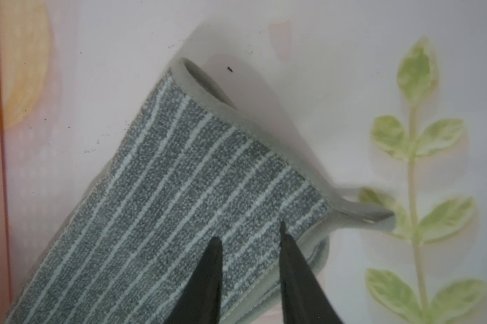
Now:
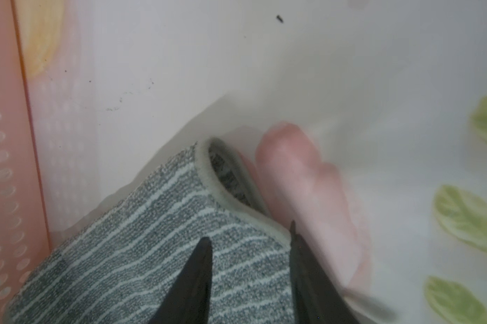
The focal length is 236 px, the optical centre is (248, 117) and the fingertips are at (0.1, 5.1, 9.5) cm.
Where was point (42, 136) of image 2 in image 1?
[14, 183]
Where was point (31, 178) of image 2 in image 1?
out of view
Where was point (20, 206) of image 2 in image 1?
out of view
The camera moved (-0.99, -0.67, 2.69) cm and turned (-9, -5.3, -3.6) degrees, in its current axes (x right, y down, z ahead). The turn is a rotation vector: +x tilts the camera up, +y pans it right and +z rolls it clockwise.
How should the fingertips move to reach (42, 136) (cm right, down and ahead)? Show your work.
In image 1: (14, 183)
Lens distortion: small
Corrected for the turn = (14, 183) rotated by (9, 5.3, 3.6) degrees = (57, 128)
Parallax in x = 57 − 42 = 15 px
Pixels from centre = 57 − 248 = -191 px
Depth = (focal length × move right − pixels from centre × move ahead) / parallax = (236 × (-0.99) − (-191) × 2.69) / 15 = (-233.64 − (-513.79)) / 15 = 280.15 / 15 = 18.7 cm
Right of the camera = (x − centre x) × depth / focal length = (42 − 248) × 18.7 / 236 = -16.3 cm
Down from the camera = (y − centre y) × depth / focal length = (136 − 117) × 18.7 / 236 = 1.5 cm
Offset = (right, down, depth) − fingertips = (-16.3, 1.5, 18.7) − (0.1, 5.1, 9.5) = (-16.4, -3.6, 9.2) cm
Between the fingers? no
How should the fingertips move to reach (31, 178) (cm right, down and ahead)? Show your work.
In image 1: out of view, so can't triangulate
Depth ≈ 19.9 cm
Right of the camera ≈ -18.4 cm
Down from the camera ≈ 4.8 cm
Offset = (right, down, depth) − fingertips = (-18.4, 4.8, 19.9) − (0.1, 5.1, 9.5) = (-18.5, -0.3, 10.4) cm
Between the fingers? no
